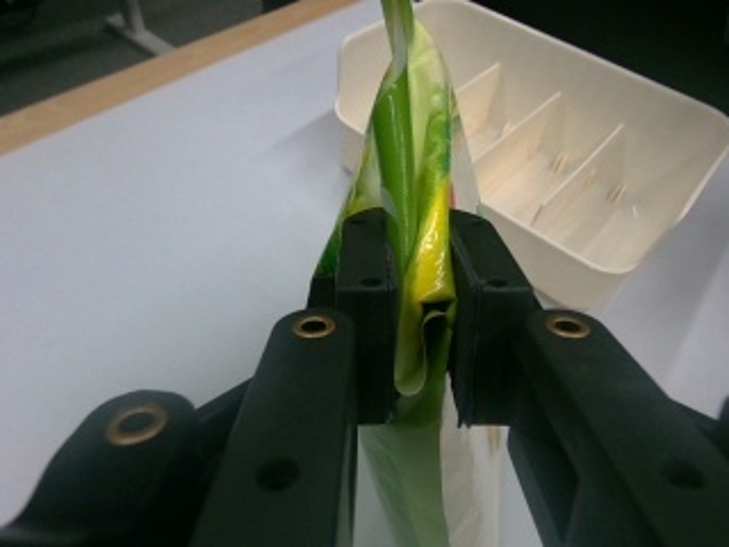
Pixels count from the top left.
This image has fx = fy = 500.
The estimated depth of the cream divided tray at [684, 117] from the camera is 31.8 cm.
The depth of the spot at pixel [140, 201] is 34.6 cm.
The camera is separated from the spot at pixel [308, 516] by 4.7 cm.
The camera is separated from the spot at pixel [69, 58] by 165.9 cm.
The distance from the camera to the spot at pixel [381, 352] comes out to 8.4 cm.
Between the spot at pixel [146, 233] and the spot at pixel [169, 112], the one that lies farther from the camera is the spot at pixel [169, 112].
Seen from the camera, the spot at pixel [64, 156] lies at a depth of 37.0 cm.
